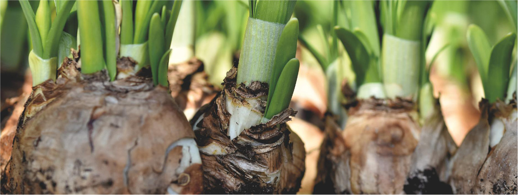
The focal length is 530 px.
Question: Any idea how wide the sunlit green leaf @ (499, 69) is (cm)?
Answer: roughly 0.7 cm

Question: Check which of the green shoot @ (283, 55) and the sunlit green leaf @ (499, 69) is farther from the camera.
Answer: the sunlit green leaf

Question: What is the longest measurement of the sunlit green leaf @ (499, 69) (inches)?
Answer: roughly 0.9 in

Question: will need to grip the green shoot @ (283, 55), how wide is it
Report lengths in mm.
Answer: roughly 6 mm

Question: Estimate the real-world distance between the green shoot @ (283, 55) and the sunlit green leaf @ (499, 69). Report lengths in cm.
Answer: roughly 7.9 cm

